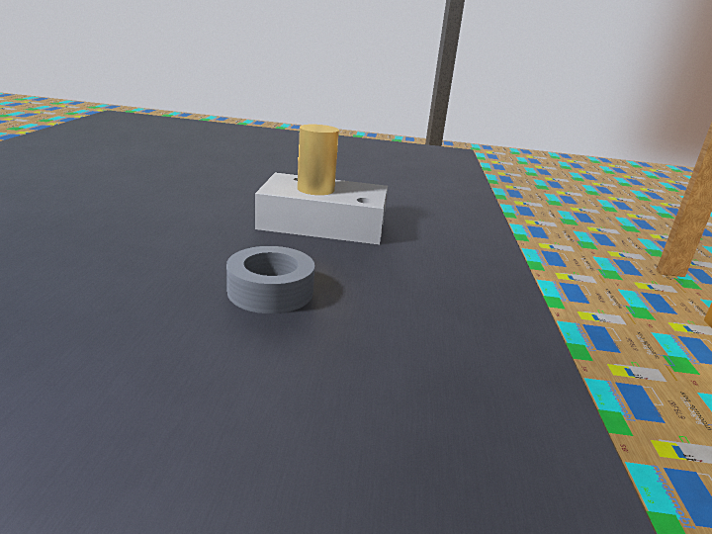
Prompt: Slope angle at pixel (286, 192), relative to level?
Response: about 2°

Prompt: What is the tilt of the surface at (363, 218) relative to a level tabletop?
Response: about 90°

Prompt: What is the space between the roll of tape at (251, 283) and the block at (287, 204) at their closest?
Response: about 68 millimeters

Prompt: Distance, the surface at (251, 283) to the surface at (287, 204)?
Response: about 119 millimeters

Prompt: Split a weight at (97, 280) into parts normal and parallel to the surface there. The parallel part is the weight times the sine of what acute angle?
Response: about 0°

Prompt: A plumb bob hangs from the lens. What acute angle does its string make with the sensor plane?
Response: about 26°

